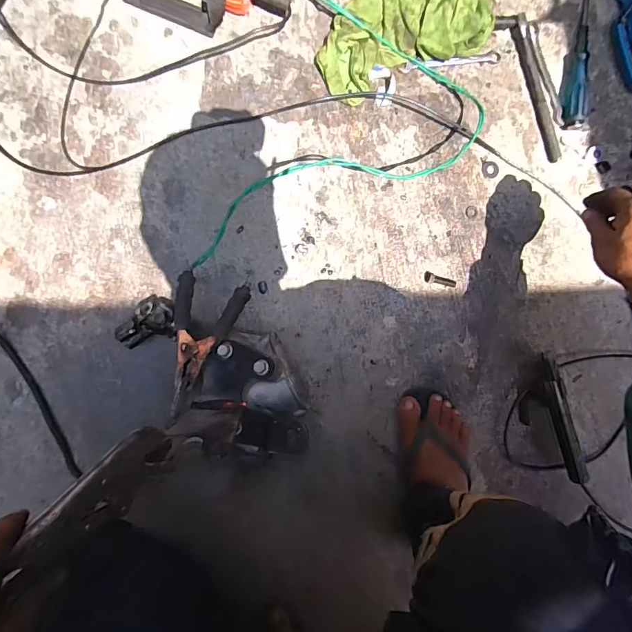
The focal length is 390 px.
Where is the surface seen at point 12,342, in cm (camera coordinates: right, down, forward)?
(-43.1, 3.4, 59.3)

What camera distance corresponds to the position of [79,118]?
57.4cm

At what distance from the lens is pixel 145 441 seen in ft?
1.292

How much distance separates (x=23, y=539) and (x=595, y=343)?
75.3 centimetres

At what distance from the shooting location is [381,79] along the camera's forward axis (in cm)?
57.3

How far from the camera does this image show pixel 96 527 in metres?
0.368

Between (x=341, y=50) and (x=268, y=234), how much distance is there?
29.3 cm

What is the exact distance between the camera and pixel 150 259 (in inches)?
23.15

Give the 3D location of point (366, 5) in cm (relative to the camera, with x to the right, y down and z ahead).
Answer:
(7.6, -46.0, 54.5)

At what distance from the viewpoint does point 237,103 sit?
22.78 inches

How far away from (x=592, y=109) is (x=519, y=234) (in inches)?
9.21

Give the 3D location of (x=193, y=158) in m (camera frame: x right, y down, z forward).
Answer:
(-0.180, -0.236, 0.579)

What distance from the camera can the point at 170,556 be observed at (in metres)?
0.526

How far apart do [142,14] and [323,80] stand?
0.285 metres

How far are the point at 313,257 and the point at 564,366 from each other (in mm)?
439

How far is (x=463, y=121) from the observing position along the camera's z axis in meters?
0.589

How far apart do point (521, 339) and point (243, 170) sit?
0.511 m

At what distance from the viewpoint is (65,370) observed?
59.5cm
